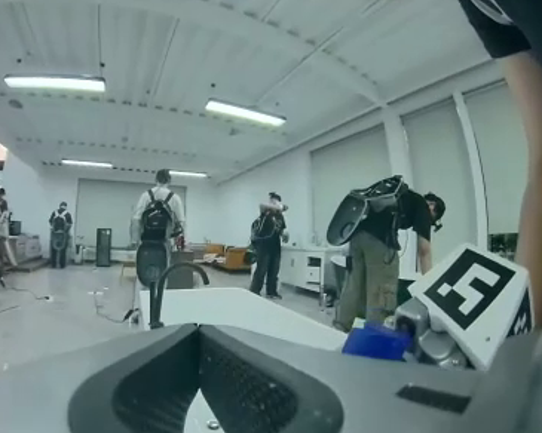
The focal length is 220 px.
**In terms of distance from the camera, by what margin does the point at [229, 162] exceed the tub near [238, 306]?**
Approximately 4.36 metres.

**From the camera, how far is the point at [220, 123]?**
Approximately 3.80 metres.

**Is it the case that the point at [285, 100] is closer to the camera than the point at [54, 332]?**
Nope.

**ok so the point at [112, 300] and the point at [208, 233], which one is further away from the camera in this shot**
The point at [208, 233].

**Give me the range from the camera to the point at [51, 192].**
Approximately 3.99 metres.

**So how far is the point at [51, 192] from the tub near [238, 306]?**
Approximately 6.21 metres.

